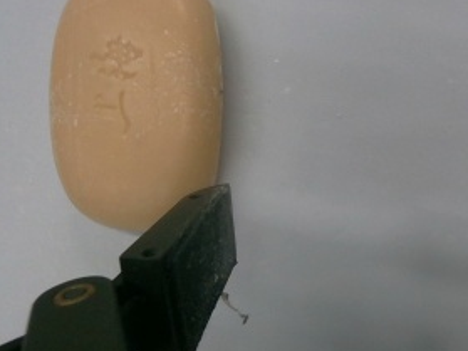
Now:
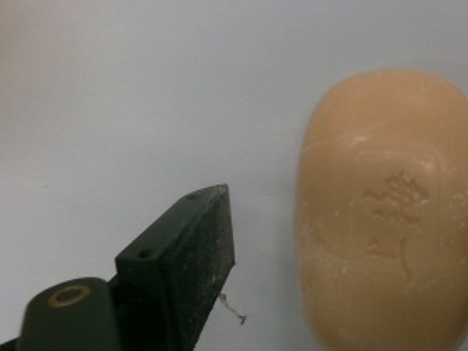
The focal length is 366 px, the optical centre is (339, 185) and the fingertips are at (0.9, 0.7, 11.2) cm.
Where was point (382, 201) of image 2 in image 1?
[104, 61]
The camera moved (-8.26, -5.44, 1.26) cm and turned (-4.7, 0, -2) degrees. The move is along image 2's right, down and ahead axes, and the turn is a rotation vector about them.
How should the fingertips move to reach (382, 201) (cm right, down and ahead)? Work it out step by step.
Match in image 1: (104, 61)
Lens distortion: small
Corrected for the turn = (104, 61) rotated by (4.7, 0, 2) degrees = (101, 18)
Disparity in x = 101 - 382 = -281 px
Pixels from centre = 101 - 339 = -238 px
Depth = (focal length * move right - pixels from centre * move ahead) / disparity = (366 * (-8.26) - (-238) * 1.26) / (-281) = (-3023.16 - (-299.88)) / (-281) = -2723.28 / (-281) = 9.7 cm
Right of the camera = (x - centre x) * depth / focal length = (382 - 339) * 9.7 / 366 = 1.1 cm
Down from the camera = (y - centre y) * depth / focal length = (201 - 185) * 9.7 / 366 = 0.4 cm
From the fingertips = (right, down, depth) - fingertips = (1.1, 0.4, 9.7) - (0.9, 0.7, 11.2) = (0.2, -0.3, -1.5) cm
Between the fingers? yes
